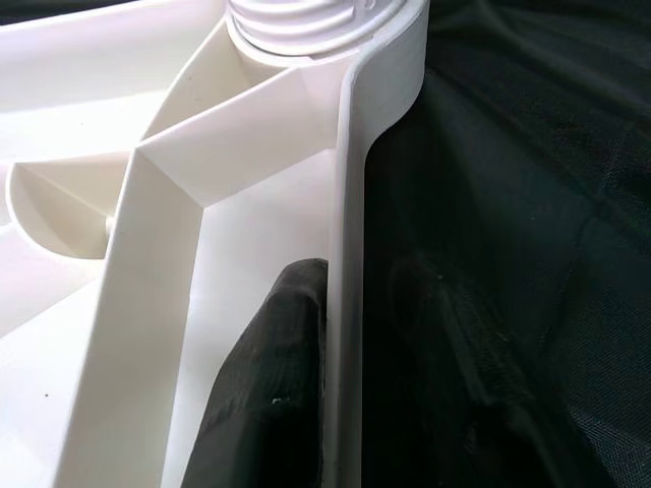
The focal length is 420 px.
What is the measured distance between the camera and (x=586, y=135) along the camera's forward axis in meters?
0.131

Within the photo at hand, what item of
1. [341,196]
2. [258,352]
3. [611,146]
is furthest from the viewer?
[611,146]

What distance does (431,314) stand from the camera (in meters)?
0.072

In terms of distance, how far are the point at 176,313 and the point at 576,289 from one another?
11.4cm

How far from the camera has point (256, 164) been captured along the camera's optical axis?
0.139m

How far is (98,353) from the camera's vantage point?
0.097 metres

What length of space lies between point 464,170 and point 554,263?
4.0cm

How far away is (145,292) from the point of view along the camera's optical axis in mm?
118

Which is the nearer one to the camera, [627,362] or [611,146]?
[627,362]

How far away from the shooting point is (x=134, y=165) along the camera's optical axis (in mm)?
128

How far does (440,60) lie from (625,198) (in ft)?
0.265

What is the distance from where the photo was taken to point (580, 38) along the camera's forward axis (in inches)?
5.80

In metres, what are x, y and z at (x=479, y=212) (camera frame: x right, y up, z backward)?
(0.046, 0.009, -0.127)

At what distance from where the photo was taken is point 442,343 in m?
0.066

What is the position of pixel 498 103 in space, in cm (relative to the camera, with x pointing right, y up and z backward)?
(5.9, 4.9, -14.4)

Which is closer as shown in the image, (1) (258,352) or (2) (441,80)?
(1) (258,352)

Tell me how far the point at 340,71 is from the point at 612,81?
9.2 centimetres

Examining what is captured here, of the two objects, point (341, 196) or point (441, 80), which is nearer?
point (341, 196)

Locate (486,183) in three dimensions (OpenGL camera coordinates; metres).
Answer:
(0.050, 0.019, -0.131)

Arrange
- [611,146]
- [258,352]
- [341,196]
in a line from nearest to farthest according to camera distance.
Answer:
[258,352] → [341,196] → [611,146]

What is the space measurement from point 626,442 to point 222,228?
5.00 inches

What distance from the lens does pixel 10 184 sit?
130 millimetres

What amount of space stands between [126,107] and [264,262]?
0.103 metres
